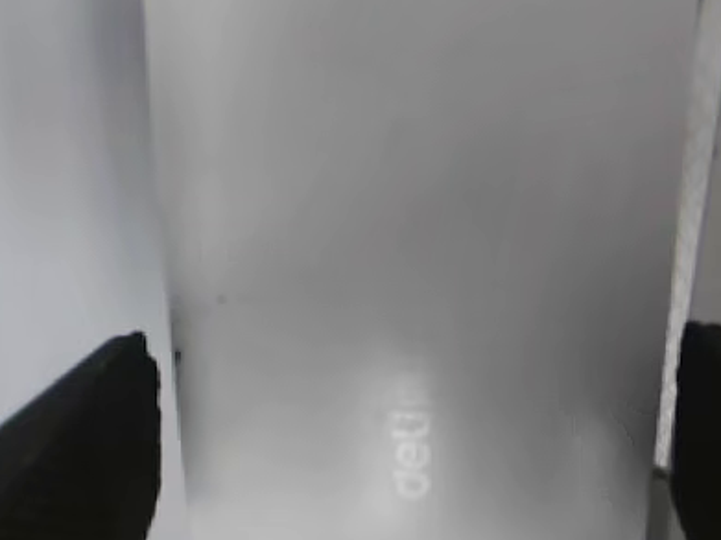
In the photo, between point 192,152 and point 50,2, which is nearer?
point 192,152

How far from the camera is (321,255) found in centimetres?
11.1

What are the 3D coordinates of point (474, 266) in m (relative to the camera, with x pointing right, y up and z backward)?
(0.014, 0.000, -0.109)

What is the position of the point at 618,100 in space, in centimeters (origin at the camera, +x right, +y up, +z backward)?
(3.0, 2.0, -10.3)

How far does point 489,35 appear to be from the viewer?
0.332 feet

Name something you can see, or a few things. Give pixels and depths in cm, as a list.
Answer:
- white eraser [419, 161]: 10.6 cm

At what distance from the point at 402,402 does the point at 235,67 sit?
47 millimetres

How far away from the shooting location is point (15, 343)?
0.158 m

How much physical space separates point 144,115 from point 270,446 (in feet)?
0.175

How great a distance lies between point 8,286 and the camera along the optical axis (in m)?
0.154

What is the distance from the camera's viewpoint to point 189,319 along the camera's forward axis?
0.382 ft

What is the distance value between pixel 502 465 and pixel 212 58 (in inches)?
2.48

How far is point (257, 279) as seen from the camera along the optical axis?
0.113 metres

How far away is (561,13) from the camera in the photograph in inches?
3.95

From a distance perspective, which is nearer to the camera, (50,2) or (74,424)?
(74,424)

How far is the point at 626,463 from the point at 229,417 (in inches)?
2.04

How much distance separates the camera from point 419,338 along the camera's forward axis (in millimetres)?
113

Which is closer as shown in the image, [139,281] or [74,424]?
[74,424]
